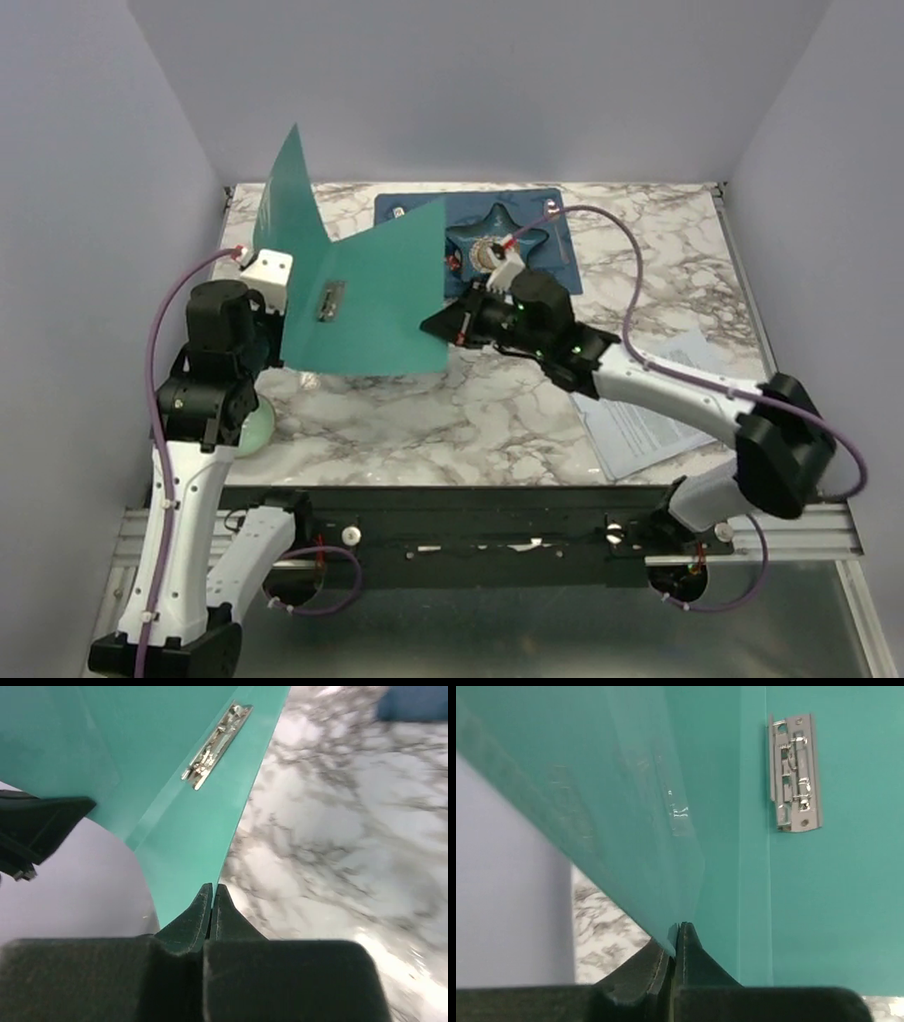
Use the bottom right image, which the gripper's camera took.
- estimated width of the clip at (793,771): 3 centimetres
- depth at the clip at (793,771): 21 centimetres
